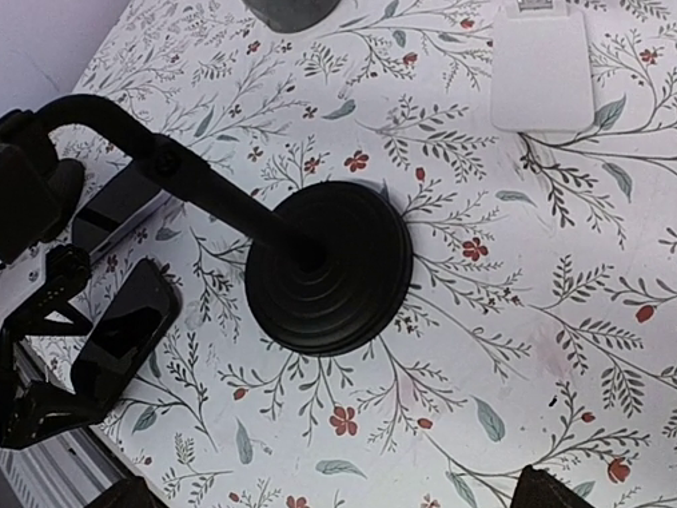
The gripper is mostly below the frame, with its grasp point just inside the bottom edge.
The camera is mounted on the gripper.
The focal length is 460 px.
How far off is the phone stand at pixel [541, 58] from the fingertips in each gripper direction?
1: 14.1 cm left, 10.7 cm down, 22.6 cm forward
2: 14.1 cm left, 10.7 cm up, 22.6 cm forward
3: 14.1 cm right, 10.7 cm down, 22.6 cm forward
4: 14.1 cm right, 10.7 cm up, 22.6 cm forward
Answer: 4
